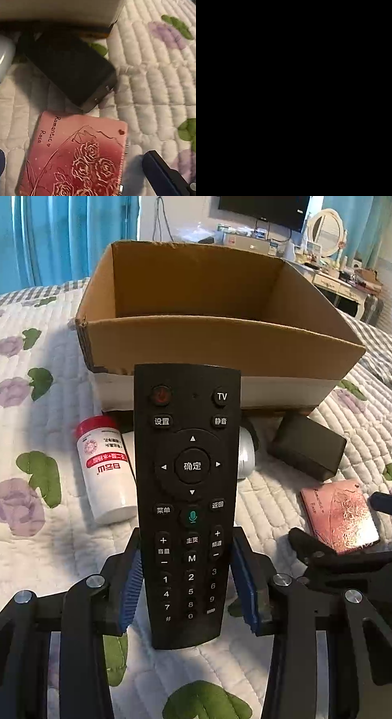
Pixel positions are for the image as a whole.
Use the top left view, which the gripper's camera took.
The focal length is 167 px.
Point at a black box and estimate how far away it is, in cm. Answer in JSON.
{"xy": [72, 69], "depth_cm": 11.2}
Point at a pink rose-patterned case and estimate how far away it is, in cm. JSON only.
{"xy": [77, 164], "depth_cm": 10.5}
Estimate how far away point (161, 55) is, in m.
0.137
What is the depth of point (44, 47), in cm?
11.9
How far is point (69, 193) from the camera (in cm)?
9.5
